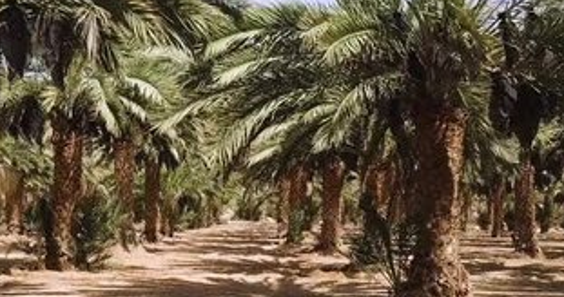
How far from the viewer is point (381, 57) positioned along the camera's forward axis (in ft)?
37.0

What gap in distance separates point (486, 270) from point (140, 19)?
12.0 metres

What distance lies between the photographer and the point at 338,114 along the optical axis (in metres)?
13.2

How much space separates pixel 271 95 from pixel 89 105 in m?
6.18

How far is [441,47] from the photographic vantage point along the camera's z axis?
10.3 meters

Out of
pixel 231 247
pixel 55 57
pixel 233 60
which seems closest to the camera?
pixel 55 57

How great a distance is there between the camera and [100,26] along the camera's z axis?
9494mm

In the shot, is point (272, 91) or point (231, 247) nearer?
point (272, 91)

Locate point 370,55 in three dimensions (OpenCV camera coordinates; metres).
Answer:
(1.18, -1.25, 11.00)

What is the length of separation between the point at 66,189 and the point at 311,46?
7.61 m

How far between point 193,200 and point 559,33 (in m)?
42.3

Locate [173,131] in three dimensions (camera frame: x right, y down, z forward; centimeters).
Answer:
(-315, -49, 2302)

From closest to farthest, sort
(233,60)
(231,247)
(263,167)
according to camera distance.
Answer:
1. (233,60)
2. (263,167)
3. (231,247)

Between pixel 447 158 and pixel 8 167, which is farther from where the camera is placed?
pixel 8 167

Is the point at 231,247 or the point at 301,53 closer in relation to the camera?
the point at 301,53

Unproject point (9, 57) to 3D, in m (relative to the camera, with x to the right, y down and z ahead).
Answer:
(-3.43, -1.16, 9.98)

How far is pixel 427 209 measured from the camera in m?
10.9

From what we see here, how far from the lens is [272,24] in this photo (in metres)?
11.1

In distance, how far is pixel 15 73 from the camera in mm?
10574

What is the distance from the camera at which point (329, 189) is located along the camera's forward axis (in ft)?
74.0

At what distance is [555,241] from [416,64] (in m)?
27.0

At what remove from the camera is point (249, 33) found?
1111cm

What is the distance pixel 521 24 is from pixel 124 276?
30.2 feet
